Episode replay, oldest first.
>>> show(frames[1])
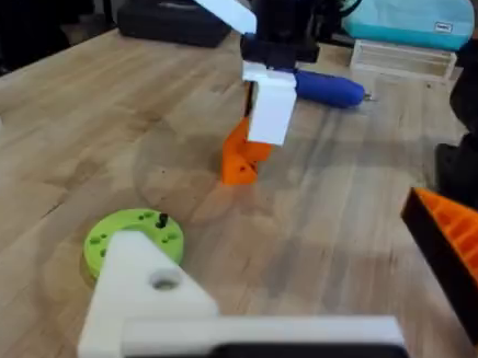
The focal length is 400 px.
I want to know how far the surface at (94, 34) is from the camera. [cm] About 230.0 centimetres from the camera.
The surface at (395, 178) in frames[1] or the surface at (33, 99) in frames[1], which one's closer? The surface at (395, 178) in frames[1] sits closer.
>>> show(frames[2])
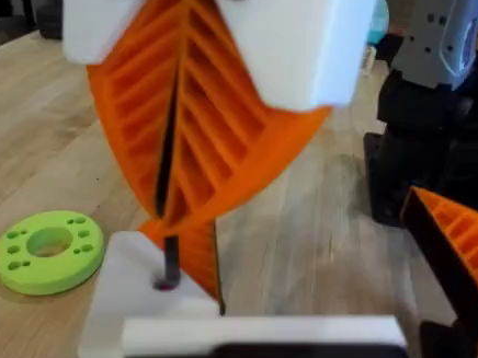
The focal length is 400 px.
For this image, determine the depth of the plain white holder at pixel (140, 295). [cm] 10.6 centimetres, roughly.
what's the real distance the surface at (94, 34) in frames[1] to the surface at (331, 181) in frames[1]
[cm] 221.9 centimetres or so.
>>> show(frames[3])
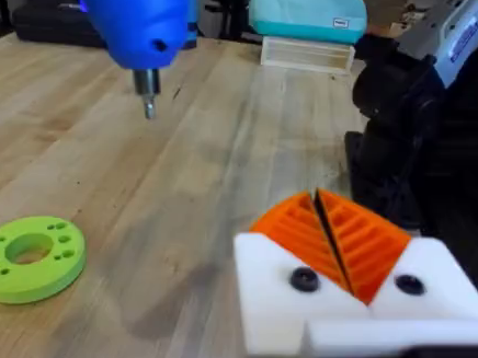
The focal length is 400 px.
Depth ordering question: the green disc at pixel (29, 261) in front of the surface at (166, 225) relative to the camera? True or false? True.
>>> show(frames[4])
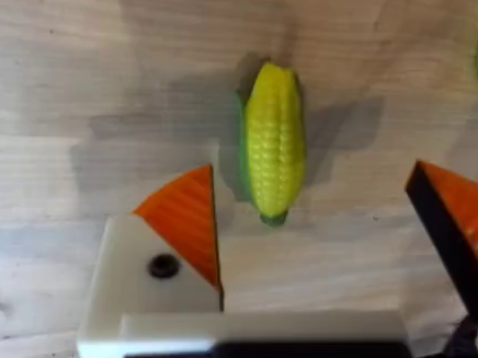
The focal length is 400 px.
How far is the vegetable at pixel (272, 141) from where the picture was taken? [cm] 20.5 centimetres from the camera.
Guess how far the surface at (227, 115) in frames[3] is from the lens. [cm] About 62.3 centimetres from the camera.
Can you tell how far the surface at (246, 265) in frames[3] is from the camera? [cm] Estimated at 12.5 centimetres.
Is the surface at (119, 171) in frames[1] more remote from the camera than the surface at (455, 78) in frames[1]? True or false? False.
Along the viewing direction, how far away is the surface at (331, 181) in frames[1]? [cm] Somewhere near 49.2 centimetres.
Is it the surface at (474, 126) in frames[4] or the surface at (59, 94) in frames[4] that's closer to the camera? The surface at (59, 94) in frames[4] is closest.
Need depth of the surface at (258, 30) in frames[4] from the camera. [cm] Roughly 20.3 centimetres from the viewpoint.
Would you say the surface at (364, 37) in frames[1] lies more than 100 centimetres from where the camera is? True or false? False.
